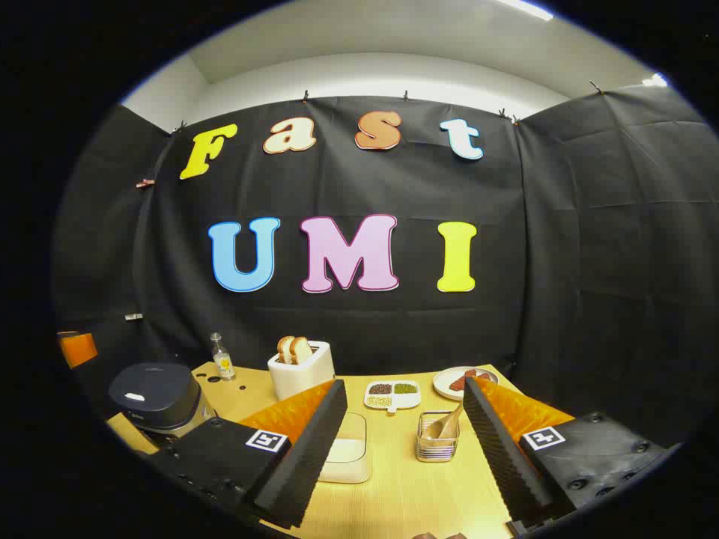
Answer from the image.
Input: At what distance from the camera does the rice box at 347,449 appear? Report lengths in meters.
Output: ~0.387m
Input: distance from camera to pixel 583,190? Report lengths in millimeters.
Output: ~605mm
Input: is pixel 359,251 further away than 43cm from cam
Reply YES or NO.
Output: YES
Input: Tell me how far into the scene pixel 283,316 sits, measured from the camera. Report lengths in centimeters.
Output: ~89.6cm
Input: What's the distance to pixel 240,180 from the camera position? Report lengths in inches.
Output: ~35.4in
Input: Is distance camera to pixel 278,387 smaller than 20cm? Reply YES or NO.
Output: NO
